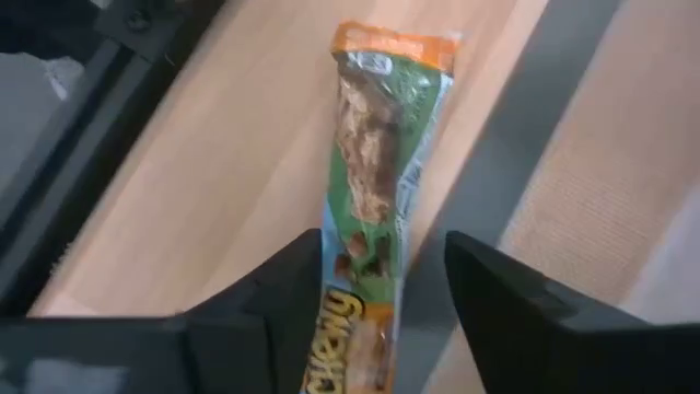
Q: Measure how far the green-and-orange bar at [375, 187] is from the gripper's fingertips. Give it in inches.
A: 1.1 inches
